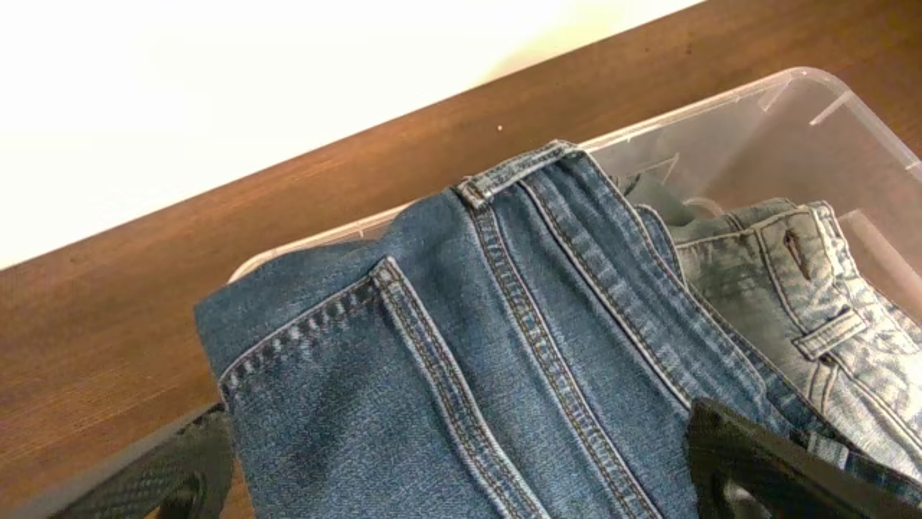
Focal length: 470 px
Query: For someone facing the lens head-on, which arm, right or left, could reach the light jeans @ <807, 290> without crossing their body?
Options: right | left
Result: left
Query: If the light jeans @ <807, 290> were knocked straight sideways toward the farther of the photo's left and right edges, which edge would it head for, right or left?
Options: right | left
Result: left
